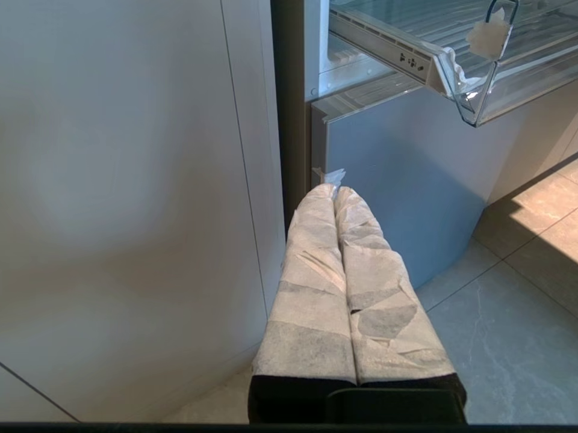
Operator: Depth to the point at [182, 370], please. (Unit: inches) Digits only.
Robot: 37.9
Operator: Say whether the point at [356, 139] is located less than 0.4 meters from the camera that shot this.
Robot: no
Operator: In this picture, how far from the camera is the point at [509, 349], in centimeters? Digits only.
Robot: 115.0
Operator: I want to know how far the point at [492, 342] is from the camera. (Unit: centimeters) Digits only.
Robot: 116.5
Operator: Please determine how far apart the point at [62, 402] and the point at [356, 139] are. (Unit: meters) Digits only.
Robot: 0.760
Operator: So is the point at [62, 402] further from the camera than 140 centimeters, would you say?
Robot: no
